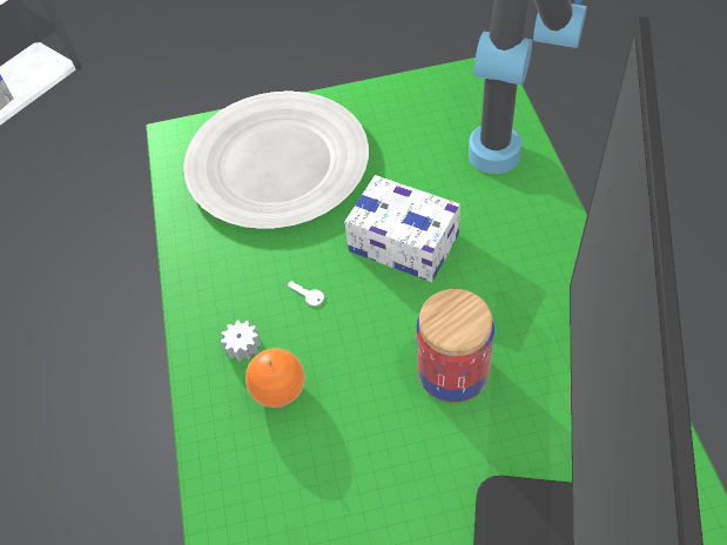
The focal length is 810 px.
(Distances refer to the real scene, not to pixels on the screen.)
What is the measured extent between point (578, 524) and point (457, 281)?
40.6 centimetres

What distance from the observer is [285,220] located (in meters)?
1.07

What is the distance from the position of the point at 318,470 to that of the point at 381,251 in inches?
11.26

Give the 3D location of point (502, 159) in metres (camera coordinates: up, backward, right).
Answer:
(0.153, -1.088, 0.187)

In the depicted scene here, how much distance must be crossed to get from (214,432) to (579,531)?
43.5 centimetres

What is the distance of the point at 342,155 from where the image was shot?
44.96 inches

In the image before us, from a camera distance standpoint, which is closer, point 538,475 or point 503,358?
point 538,475

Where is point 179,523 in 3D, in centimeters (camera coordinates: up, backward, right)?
(-51.3, -165.4, -37.7)

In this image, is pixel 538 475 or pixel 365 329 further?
pixel 365 329

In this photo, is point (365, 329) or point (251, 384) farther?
point (365, 329)

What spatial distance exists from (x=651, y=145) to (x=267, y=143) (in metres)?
0.75

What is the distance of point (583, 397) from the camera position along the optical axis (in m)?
0.69

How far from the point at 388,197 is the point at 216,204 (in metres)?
0.24

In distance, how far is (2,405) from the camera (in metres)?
1.84

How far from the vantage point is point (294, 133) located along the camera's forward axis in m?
1.18

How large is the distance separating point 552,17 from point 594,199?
0.43 metres

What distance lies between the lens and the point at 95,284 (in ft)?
6.62

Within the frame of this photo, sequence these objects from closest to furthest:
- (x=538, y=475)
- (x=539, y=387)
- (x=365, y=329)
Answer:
(x=538, y=475)
(x=539, y=387)
(x=365, y=329)

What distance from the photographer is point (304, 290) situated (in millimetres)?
1022

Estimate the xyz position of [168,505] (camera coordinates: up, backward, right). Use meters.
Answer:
(-0.484, -1.677, -0.405)

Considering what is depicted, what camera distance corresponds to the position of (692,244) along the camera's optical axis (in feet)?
6.44

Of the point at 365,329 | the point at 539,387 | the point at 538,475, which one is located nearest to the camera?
the point at 538,475

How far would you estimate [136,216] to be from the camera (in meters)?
2.13
